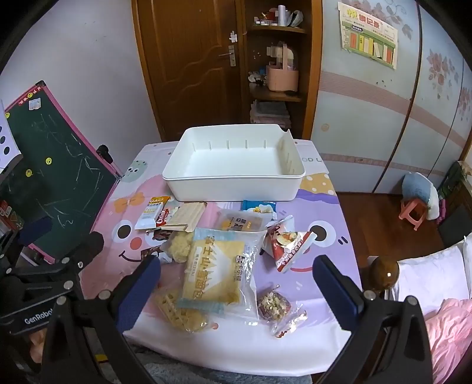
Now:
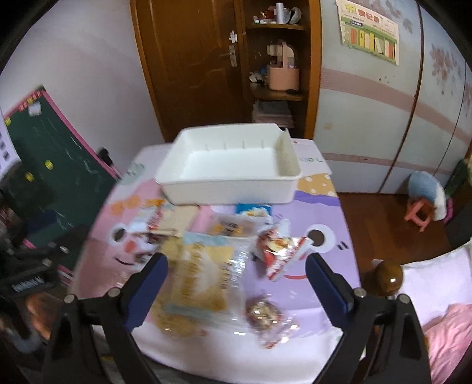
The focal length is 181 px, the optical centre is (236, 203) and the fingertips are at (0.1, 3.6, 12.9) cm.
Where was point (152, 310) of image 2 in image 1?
[163, 306]
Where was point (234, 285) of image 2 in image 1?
[246, 277]
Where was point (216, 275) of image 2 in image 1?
[229, 268]
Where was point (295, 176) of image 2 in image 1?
[299, 174]
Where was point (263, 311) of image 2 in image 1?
[274, 302]
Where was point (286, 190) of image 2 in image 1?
[290, 188]
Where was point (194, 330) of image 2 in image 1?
[206, 323]
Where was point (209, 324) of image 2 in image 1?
[222, 317]
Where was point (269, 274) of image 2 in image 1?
[278, 266]
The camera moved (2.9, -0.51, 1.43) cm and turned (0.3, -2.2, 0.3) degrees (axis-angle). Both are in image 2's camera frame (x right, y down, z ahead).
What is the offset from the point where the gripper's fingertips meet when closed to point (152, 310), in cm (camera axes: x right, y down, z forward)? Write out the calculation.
In image 1: (163, 306)
Lens distortion: too large to triangulate
Depth by eye ≈ 24.0 cm
Right of the camera ≈ -14.0 cm
Down from the camera ≈ 17.8 cm
Offset = (right, down, depth) − fingertips = (-14.0, 17.8, 24.0) − (0.1, 3.6, 12.9) = (-14.1, 14.2, 11.1) cm
Between the fingers? no
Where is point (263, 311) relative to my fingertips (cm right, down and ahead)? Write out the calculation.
In image 1: (274, 302)
Lens distortion: noticeable, but triangulation still works here
Without the rotation = (274, 302) rotated by (-0.3, 2.2, -0.3) degrees = (282, 304)
Shift in x = 282 − 263 = 19 px
Pixels from centre = 282 − 236 = 46 px
Depth = (focal length × move right − pixels from centre × move ahead) ÷ shift = (181 × 2.9 − 46 × 1.43) ÷ 19 = (524.9 − 65.78) ÷ 19 = 459.12 ÷ 19 = 24.2 cm
Right of the camera ≈ 4.2 cm
Down from the camera ≈ 16.7 cm
Offset = (right, down, depth) − fingertips = (4.2, 16.7, 24.2) − (0.1, 3.6, 12.9) = (4.1, 13.1, 11.3) cm
Between the fingers? no
